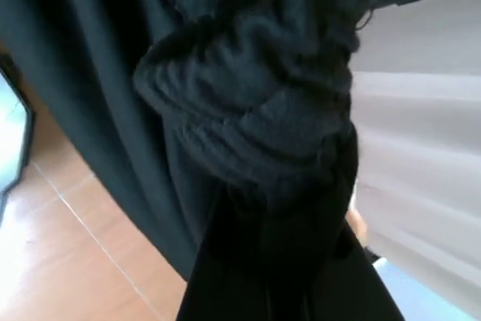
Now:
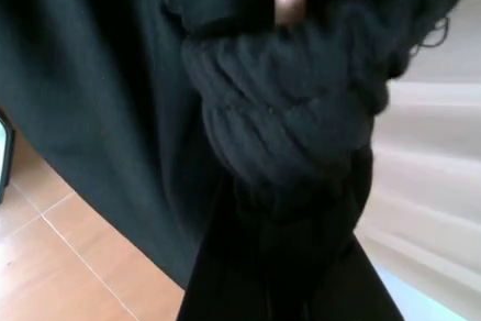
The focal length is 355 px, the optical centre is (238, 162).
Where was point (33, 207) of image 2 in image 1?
[52, 188]
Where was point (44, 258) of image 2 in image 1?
[61, 239]
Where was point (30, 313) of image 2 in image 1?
[46, 291]
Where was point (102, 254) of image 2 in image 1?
[117, 238]
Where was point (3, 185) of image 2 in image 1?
[23, 164]
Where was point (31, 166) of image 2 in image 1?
[51, 148]
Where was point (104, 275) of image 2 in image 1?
[119, 259]
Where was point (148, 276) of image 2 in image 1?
[161, 263]
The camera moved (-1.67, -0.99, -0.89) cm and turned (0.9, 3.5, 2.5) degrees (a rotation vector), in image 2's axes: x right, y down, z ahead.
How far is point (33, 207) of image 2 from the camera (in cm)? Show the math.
Match in image 1: (52, 188)
Lens distortion: small
Without the rotation = (52, 188) rotated by (-0.9, -3.5, -2.5) degrees = (25, 203)
Disparity in x = 25 - 33 = -8 px, too small to triangulate
Depth by eye ≈ 99.0 cm
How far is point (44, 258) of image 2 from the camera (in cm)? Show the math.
Match in image 1: (61, 239)
Lens distortion: small
Without the rotation = (61, 239) rotated by (-0.9, -3.5, -2.5) degrees = (36, 256)
Disparity in x = 36 - 44 = -8 px, too small to triangulate
Depth by eye ≈ 104.0 cm
